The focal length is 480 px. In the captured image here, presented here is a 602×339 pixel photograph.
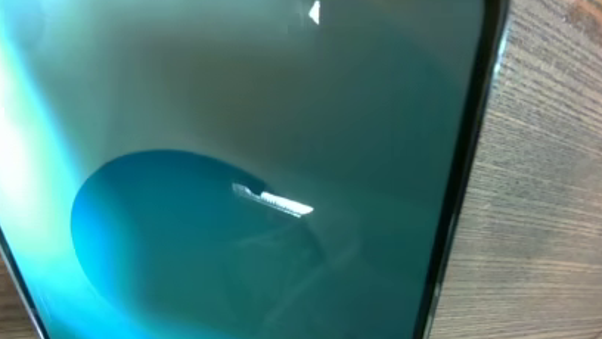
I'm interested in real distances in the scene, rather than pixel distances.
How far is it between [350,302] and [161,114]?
0.039 m

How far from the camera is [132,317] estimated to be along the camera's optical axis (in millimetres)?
77

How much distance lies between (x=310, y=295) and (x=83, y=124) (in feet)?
0.132

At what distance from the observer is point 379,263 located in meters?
0.068

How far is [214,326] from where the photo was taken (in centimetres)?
7.6

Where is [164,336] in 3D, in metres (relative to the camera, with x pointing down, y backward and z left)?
(0.028, -0.078, 0.023)

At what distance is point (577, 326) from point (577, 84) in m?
0.184

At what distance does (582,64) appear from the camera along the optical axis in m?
0.143

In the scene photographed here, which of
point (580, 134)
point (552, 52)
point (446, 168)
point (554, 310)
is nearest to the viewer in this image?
point (446, 168)

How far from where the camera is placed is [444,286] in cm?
17.1

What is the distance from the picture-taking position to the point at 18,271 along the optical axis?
0.075 metres

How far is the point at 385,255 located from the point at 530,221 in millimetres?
132

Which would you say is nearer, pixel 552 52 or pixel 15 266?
pixel 15 266

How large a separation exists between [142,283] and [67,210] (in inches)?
0.63

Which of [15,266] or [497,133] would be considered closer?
[15,266]

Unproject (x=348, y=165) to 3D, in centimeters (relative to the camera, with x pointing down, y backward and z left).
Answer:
(0.0, -6.2, -0.6)

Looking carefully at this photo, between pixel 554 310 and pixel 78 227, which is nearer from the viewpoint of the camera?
pixel 78 227

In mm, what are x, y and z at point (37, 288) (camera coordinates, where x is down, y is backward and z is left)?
(20, -76, 43)

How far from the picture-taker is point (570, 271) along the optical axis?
22.1 cm

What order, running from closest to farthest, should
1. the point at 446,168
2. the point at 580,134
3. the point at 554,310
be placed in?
the point at 446,168
the point at 580,134
the point at 554,310

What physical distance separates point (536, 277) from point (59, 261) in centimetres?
19.5

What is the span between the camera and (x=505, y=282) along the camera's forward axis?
19.4 cm

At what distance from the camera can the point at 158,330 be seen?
7.8 cm
